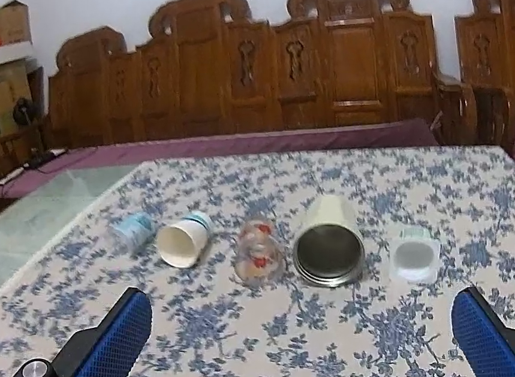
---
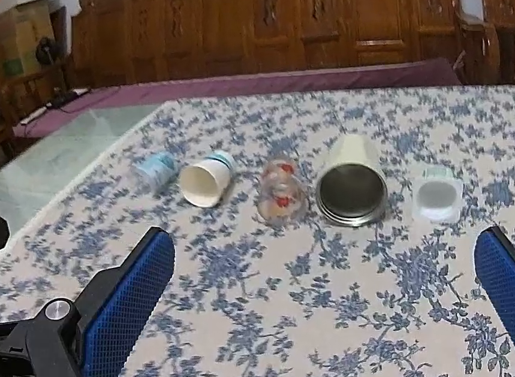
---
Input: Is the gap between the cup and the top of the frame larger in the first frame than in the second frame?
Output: yes
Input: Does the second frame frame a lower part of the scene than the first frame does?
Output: yes
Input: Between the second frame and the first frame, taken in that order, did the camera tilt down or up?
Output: up
